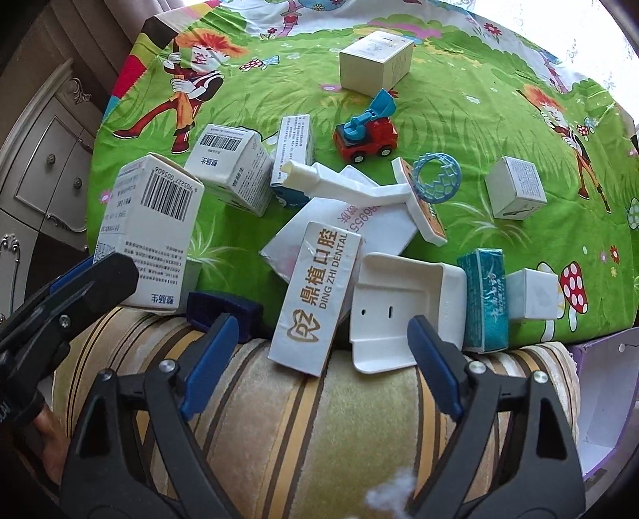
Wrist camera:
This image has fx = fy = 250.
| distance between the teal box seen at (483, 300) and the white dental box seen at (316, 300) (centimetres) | 10.8 |
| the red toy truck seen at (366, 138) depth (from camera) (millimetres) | 190 |
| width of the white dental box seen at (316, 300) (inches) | 1.2 |
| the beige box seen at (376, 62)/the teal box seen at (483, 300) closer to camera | teal box |
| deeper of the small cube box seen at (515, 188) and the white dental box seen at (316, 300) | small cube box |
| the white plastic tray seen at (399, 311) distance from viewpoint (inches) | 5.7 |
